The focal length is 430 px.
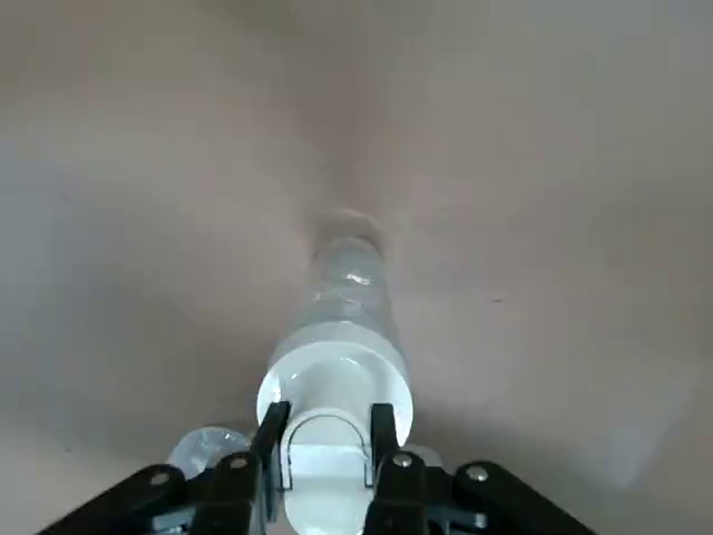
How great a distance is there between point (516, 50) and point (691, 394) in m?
0.360

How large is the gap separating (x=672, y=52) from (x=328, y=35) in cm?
26.6

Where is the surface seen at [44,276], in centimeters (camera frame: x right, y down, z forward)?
(-27.7, 0.7, 37.7)

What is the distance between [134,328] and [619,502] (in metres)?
0.518

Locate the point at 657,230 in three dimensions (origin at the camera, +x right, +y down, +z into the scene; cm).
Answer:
(25.9, -3.4, 36.9)

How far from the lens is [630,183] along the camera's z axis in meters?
0.358

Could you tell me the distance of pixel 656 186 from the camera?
0.359 meters

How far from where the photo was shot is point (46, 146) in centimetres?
34.7

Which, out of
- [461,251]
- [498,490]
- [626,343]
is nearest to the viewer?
[498,490]

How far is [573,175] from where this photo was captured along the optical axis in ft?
1.168

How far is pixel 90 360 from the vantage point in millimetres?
400

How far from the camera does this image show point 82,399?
1.349 feet

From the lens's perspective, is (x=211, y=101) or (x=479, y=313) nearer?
(x=211, y=101)

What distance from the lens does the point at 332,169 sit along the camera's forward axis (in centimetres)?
35.4

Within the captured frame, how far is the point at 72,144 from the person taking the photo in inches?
13.66

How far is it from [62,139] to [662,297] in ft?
1.741

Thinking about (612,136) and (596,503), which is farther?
(596,503)

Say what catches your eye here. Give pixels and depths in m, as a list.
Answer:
- condiment bottle (351,302): 0.215 m
